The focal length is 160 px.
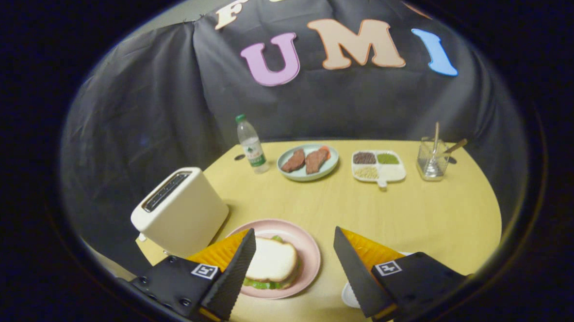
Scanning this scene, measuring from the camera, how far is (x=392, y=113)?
0.497 m

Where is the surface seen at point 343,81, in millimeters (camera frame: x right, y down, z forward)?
(207, -349, 502)

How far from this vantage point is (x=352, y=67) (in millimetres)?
449

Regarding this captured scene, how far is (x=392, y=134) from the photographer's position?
55.4 cm

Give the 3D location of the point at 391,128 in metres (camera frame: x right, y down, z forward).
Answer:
(0.424, -0.163, 0.539)

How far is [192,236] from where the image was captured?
0.835ft

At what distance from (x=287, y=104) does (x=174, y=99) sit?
0.621 metres

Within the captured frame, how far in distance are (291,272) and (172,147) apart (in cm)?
84.6

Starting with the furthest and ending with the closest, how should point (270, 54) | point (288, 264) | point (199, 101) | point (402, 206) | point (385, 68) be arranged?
point (199, 101) > point (270, 54) > point (385, 68) > point (402, 206) > point (288, 264)

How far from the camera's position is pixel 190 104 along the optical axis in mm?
720

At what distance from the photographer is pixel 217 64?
61.5cm

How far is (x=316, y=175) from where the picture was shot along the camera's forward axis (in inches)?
17.11

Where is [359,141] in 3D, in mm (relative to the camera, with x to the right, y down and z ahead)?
(291, -95, 589)

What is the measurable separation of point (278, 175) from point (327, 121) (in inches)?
13.59

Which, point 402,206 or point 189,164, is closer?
point 402,206

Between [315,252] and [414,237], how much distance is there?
20.9 centimetres

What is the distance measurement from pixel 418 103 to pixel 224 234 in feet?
2.639

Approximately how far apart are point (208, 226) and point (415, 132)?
2.641 ft

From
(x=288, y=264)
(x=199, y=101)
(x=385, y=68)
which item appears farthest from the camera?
(x=199, y=101)

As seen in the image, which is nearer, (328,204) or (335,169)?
(328,204)

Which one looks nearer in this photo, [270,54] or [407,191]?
[407,191]

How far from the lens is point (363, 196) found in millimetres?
352

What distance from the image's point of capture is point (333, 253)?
24.0cm
